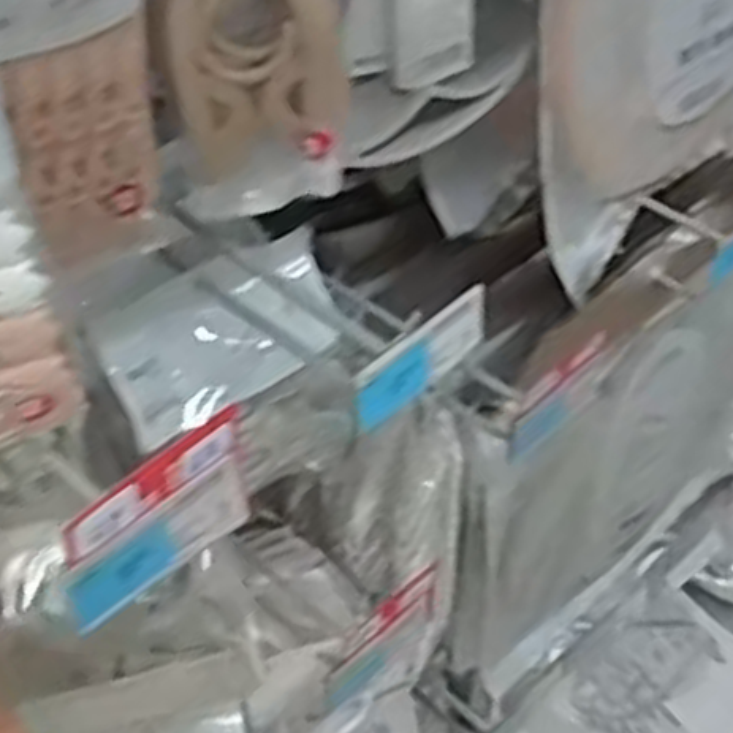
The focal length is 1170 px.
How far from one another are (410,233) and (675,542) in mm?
551

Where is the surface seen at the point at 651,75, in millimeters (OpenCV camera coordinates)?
(201, -206, 814)

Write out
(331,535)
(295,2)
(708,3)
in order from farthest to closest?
(331,535), (708,3), (295,2)

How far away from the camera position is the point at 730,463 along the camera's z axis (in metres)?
1.394

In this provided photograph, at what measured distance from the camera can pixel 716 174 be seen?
1005mm

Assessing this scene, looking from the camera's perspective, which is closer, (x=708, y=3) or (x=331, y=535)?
(x=708, y=3)

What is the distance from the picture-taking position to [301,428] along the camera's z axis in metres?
0.773

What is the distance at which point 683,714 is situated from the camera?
59.70 inches

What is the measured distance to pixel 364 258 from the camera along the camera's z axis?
3.032 ft

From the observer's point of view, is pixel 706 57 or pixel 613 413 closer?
pixel 706 57

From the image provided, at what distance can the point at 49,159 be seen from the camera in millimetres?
490

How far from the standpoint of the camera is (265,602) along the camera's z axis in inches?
30.88

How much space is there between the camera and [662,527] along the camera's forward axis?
1.244 metres

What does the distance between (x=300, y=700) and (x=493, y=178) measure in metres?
0.396

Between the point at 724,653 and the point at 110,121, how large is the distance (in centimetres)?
132.8

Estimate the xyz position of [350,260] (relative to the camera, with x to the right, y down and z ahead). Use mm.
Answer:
(-12, -84, 922)

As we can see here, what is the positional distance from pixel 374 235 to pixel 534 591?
36.7cm

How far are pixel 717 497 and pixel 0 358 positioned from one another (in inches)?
38.66

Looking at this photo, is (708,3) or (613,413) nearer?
(708,3)

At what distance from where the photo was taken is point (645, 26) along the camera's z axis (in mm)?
773

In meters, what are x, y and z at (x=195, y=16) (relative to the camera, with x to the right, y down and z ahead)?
(-0.073, -0.150, 0.495)

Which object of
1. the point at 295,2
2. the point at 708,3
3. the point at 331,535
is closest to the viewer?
the point at 295,2

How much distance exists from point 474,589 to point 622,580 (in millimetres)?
214
